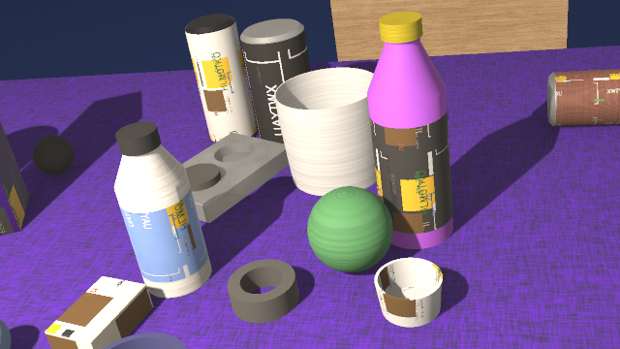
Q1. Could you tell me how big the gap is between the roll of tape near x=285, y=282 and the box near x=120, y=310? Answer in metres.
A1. 0.06

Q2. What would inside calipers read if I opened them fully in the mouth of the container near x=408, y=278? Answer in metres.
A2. 0.04

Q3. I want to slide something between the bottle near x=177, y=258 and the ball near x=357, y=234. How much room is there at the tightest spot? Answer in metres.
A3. 0.08

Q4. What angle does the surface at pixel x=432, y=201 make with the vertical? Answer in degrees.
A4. 0

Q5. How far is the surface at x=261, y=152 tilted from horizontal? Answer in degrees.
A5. 0

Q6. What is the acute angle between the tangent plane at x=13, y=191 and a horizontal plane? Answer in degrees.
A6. 90

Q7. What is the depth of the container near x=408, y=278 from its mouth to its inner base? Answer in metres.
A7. 0.02

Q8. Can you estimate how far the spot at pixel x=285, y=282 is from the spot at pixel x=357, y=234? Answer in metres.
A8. 0.06

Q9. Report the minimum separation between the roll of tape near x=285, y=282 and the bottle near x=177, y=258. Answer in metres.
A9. 0.03

